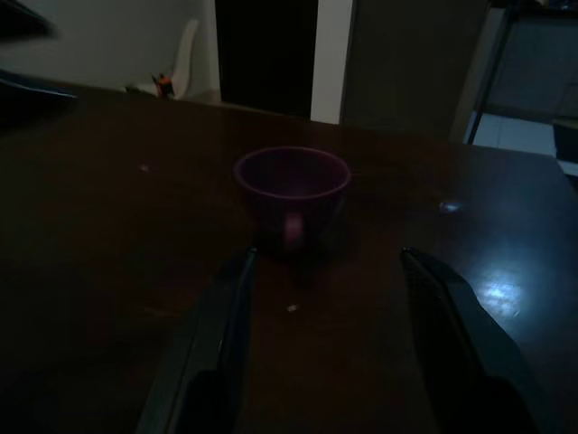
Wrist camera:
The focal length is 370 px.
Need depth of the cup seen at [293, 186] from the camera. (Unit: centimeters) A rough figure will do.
32 centimeters

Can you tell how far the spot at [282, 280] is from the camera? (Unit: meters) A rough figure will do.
0.26 meters

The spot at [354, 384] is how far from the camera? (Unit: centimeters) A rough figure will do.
20 centimeters

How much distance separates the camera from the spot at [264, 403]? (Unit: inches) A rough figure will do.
7 inches

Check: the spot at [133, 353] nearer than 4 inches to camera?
no

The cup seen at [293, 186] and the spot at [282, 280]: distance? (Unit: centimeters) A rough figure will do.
9 centimeters

